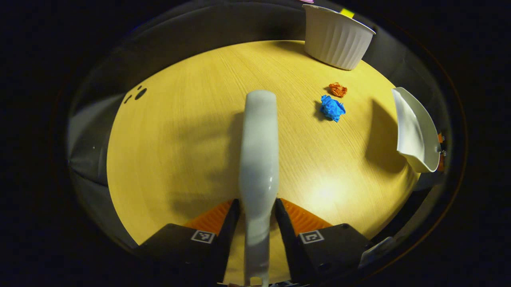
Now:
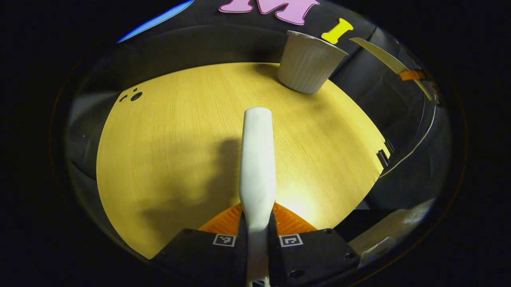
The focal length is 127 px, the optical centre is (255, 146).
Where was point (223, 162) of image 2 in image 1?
hidden
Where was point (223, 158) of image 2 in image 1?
hidden
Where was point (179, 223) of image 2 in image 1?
hidden
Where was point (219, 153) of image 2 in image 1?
hidden
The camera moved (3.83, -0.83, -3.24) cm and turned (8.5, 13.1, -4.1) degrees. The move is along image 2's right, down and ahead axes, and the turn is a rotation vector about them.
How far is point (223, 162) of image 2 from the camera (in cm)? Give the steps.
Match in image 1: hidden, so can't triangulate
Depth by eye ≈ 22.2 cm
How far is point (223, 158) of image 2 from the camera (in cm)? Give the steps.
Match in image 1: hidden, so can't triangulate
Depth by eye ≈ 22.5 cm
